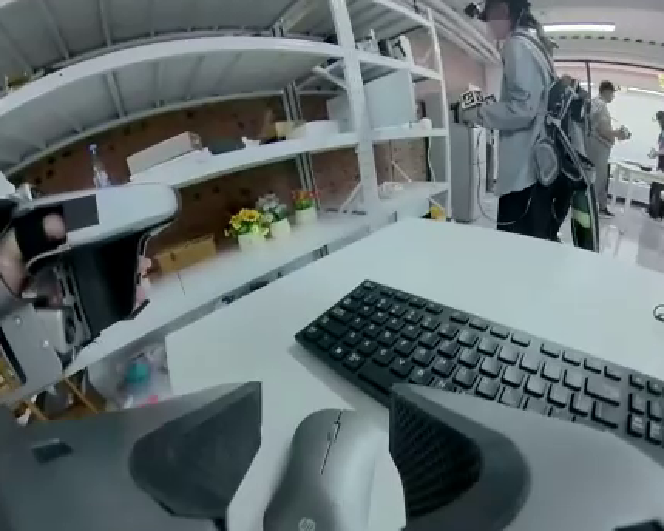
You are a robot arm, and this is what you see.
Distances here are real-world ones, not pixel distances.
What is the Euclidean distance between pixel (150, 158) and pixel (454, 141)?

I get 2727 mm.

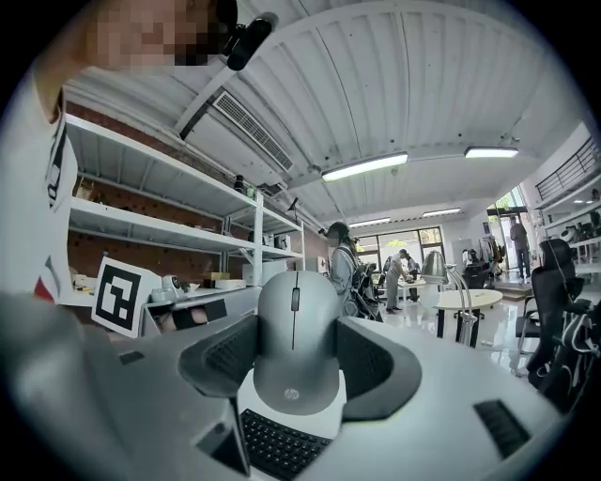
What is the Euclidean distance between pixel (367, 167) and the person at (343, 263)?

I get 1460 mm.

